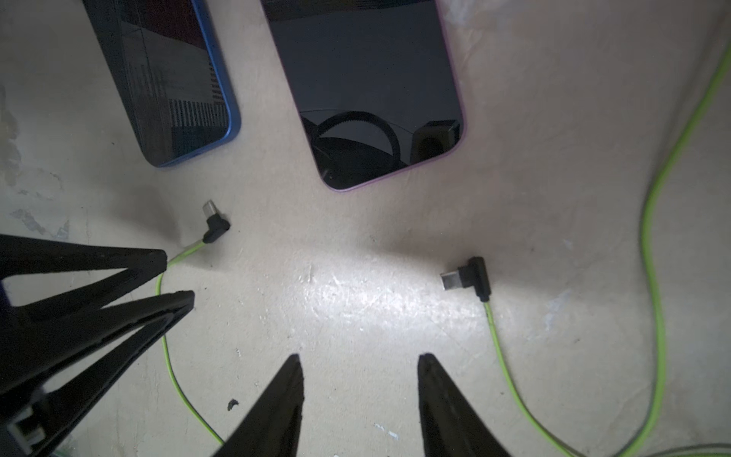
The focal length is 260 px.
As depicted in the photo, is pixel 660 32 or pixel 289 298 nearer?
pixel 660 32

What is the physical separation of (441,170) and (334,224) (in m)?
0.062

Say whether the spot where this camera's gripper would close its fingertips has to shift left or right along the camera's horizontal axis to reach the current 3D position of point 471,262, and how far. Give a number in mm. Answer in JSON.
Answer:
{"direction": "right", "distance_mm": 53}

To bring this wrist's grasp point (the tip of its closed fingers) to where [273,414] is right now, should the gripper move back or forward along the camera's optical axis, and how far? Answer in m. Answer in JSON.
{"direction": "back", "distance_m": 0.028}

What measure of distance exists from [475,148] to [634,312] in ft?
0.323

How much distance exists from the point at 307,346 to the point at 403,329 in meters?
0.065

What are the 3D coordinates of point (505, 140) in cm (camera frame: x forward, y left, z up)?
(11.3, -6.4, 3.5)

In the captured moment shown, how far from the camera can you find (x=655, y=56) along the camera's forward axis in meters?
0.095

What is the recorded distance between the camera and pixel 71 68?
6.72 inches

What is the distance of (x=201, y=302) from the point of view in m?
0.183

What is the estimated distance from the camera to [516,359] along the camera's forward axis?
13.3cm

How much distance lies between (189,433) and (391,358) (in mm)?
201

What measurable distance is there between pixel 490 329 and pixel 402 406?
0.072 m

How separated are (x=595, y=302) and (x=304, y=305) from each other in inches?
5.92

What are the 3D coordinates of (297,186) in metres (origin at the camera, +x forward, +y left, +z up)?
(0.145, 0.036, 0.021)

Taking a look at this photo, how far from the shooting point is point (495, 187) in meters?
0.118

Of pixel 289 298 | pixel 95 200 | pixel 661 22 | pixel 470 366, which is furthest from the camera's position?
pixel 95 200

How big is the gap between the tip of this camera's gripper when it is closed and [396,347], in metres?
0.060

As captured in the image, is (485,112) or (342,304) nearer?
(485,112)

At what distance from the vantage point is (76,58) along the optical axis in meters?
0.168

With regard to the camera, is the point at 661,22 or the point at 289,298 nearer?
the point at 661,22

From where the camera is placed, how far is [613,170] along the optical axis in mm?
106

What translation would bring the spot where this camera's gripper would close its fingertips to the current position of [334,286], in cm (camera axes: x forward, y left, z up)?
(5.7, 1.6, 1.7)

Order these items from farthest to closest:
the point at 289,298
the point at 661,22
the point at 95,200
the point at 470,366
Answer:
1. the point at 95,200
2. the point at 289,298
3. the point at 470,366
4. the point at 661,22

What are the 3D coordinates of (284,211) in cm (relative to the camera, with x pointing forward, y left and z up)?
(15.0, 4.5, 0.8)

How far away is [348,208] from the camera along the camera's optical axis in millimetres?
139

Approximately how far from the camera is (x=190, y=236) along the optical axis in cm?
17.3
